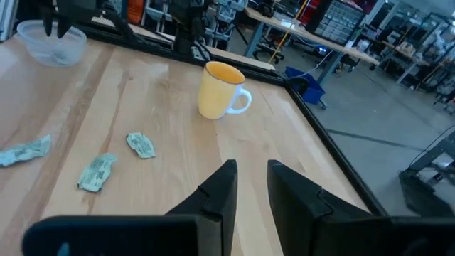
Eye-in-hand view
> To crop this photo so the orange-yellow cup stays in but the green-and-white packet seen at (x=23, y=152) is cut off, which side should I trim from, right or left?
Left.
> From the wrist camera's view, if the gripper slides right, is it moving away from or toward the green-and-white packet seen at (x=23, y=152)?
Away from.
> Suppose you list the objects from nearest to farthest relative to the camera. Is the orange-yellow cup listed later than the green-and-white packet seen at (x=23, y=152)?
Yes.
